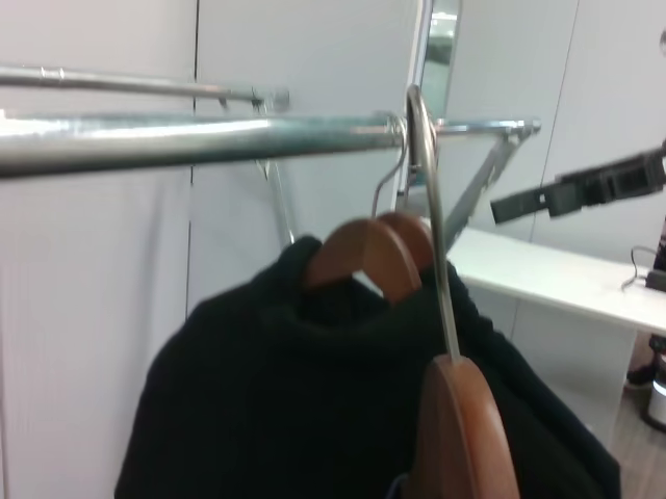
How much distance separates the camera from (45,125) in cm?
24.9

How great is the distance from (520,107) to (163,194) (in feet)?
5.386

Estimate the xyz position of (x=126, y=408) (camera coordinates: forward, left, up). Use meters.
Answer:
(1.186, 0.379, -0.279)

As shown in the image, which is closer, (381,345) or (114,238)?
(381,345)

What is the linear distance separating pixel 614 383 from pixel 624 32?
1.196 m

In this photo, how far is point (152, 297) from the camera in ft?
3.893

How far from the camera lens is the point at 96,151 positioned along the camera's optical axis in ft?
0.873

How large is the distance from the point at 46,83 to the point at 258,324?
406 millimetres

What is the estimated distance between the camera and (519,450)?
418 mm

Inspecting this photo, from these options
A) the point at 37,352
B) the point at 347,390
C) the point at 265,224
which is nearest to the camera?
the point at 347,390

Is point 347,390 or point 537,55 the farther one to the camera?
point 537,55

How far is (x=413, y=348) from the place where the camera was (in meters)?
0.455

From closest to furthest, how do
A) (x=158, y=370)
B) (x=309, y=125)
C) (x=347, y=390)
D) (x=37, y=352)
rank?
(x=309, y=125)
(x=347, y=390)
(x=158, y=370)
(x=37, y=352)

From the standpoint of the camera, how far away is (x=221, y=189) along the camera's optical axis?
1.199m

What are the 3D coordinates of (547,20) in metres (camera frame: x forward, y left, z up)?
(2.275, -0.765, 0.841)

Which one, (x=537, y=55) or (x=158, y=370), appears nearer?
(x=158, y=370)

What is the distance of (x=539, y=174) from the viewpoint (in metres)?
2.387

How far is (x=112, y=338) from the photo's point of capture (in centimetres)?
111.7

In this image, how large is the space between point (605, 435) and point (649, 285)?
0.736 m

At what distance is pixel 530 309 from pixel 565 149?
1.952 ft

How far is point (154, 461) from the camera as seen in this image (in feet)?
2.051

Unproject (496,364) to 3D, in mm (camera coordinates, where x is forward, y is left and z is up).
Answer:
(458, -118, -77)

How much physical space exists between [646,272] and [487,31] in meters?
1.054
